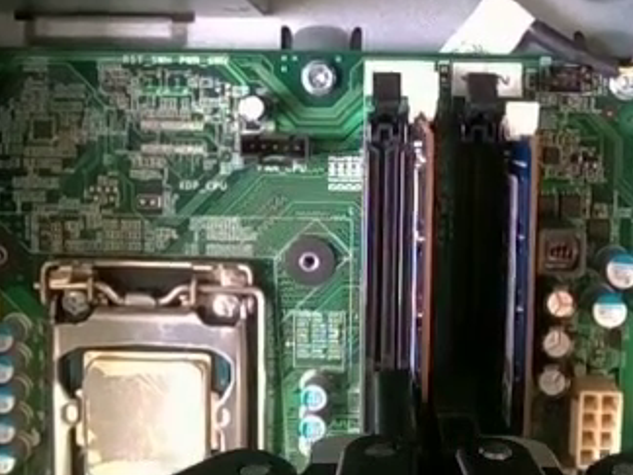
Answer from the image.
Operator: Tell me how far into the scene pixel <421, 188> sits, measured from the camera. I need it in inches. Reply in plain English.
Robot: The depth is 6.3 inches.
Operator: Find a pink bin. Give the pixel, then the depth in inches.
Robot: I don't see the pink bin anywhere in the frame.
Operator: What's the z-distance of pixel <124, 339> from the camera (inches)? Reply in plain English.
Robot: It's about 7.4 inches away.
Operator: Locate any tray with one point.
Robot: I can't find the tray in this picture.
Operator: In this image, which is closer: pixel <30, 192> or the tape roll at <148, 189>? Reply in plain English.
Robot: This photo doesn't show any tape roll.
Operator: What's the range from the camera to the long dark thin memory stick at <417, 272> (inches)? Reply in plain English.
Robot: Somewhere near 6.3 inches.
